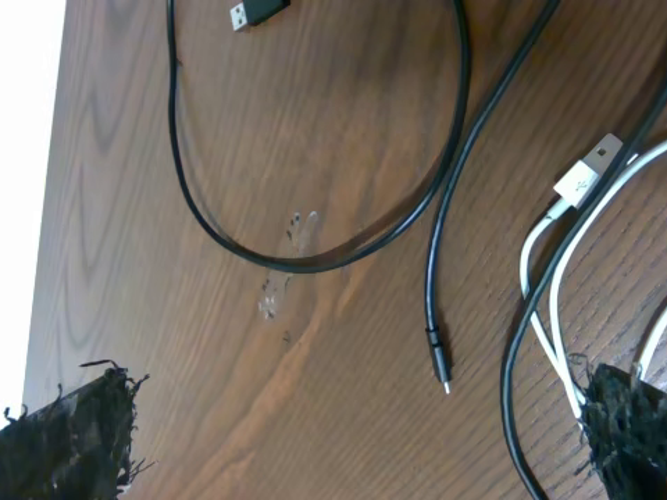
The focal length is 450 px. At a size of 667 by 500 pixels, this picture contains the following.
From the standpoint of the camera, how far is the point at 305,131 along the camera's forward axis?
9.27 inches

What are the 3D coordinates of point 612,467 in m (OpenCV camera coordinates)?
(0.049, 0.038, 0.077)

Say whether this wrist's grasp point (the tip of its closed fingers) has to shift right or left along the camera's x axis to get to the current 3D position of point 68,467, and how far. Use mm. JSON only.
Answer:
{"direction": "left", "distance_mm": 48}

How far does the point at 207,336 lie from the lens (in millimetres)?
329

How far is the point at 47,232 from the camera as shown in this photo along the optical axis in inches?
18.99

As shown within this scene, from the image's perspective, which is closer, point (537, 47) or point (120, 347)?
point (537, 47)

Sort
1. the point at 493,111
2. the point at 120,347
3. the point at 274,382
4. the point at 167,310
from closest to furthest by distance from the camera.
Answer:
the point at 493,111 → the point at 274,382 → the point at 167,310 → the point at 120,347

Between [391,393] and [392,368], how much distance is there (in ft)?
0.05

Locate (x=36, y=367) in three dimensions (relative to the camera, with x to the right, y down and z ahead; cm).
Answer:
(-38.1, 15.1, 58.9)

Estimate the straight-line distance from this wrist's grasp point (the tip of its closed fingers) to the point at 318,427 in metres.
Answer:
0.19

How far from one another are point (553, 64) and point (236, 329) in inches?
9.39

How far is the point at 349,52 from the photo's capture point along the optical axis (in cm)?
20.9

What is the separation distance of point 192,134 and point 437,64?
17.6cm

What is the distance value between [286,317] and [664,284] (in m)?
0.19

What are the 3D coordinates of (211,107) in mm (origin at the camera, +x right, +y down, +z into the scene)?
(-75, -88, 279)

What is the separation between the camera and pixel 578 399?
0.556 feet

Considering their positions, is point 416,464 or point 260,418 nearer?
point 416,464

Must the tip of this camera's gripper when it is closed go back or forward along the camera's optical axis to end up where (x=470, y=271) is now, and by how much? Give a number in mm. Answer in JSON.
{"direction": "forward", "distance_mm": 96}

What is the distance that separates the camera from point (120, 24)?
323 mm

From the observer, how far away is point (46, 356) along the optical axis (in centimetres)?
55.9

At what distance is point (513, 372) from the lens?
18.7 cm

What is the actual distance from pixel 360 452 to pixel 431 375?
0.07m

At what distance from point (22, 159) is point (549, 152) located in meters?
0.45

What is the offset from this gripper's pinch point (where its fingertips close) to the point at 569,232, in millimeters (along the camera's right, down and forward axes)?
(82, -41, 65)

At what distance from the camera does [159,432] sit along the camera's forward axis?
40.8 cm

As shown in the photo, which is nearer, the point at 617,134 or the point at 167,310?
the point at 617,134

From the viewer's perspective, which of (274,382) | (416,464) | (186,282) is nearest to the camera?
(416,464)
